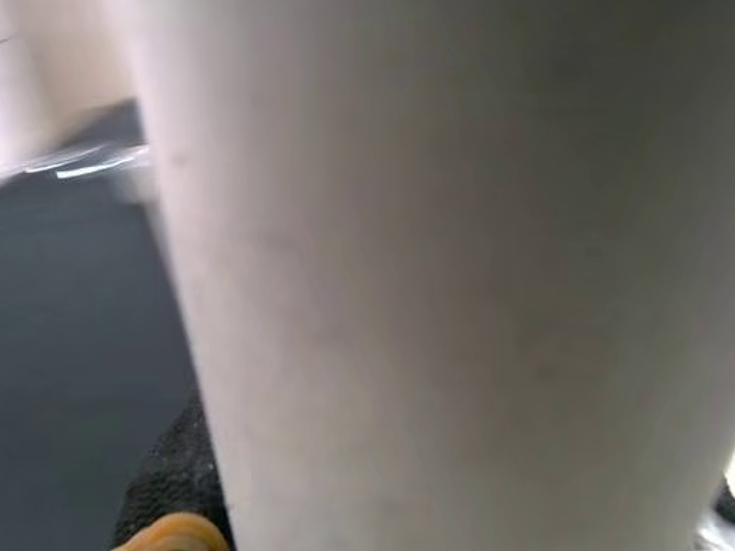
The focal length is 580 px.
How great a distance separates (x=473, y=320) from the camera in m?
0.05

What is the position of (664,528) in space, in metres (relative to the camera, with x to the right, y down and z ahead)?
(0.031, 0.027, 0.063)

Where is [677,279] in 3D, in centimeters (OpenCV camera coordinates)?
(2.6, 0.0, 5.0)

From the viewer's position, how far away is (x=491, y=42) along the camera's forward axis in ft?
0.14

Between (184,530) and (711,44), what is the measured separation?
2.71 inches

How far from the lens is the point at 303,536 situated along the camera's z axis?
0.06 m

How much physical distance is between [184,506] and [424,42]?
2.20 inches

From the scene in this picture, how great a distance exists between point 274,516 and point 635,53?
57 millimetres

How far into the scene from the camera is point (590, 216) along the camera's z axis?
0.05m

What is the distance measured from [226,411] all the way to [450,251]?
3.1 cm

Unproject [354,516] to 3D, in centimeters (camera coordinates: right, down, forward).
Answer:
(-0.1, 2.6, 6.2)

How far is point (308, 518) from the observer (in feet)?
0.21

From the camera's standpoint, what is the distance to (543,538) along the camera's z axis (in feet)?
0.20

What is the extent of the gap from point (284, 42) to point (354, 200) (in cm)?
1.4

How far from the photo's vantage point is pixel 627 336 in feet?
0.17

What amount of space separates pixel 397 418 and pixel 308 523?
18mm

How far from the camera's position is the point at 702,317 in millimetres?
51

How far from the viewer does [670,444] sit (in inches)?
2.25
